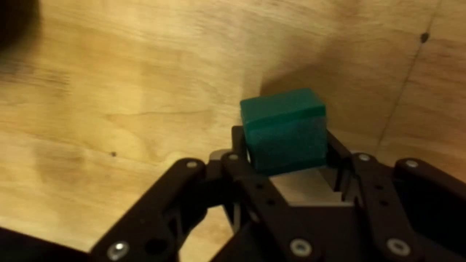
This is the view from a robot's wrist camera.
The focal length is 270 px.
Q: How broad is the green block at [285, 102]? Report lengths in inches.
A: 1.7 inches
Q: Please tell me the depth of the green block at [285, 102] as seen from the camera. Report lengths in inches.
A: 5.8 inches
